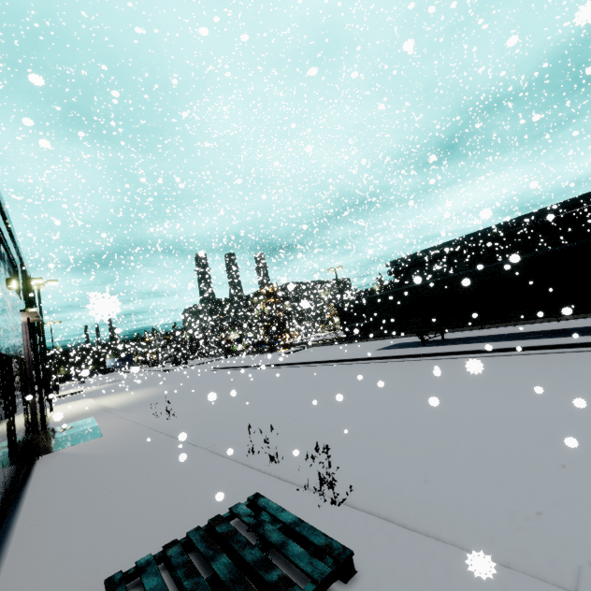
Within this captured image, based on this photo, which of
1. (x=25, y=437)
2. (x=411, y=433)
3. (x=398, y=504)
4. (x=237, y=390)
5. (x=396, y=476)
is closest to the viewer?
(x=398, y=504)

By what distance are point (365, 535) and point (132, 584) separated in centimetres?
269

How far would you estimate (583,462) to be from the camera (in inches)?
172

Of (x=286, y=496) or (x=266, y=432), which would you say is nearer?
(x=286, y=496)

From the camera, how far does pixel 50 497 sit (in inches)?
250

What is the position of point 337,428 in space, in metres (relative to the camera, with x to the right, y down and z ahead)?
(1.08, 3.48, 7.75)

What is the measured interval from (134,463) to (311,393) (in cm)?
684

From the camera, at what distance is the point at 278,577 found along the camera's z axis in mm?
2829

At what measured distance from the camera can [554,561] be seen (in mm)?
2614

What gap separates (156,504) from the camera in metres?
5.09

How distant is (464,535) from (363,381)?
380 inches

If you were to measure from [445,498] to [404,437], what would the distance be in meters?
2.29

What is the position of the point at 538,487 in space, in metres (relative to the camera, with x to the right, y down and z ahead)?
(3.28, 2.61, 4.02)

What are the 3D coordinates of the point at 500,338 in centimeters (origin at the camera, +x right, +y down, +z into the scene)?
(1024, 221, 1488)

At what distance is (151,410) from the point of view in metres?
15.7

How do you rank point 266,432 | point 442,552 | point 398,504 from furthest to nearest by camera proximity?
1. point 266,432
2. point 398,504
3. point 442,552

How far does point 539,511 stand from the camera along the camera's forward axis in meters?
3.61

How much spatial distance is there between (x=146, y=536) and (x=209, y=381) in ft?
65.1

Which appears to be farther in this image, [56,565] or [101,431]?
[101,431]

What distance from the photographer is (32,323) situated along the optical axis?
1459 centimetres

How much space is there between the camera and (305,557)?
3.00m

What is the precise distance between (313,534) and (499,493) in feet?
8.82

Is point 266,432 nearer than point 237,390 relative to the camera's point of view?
Yes
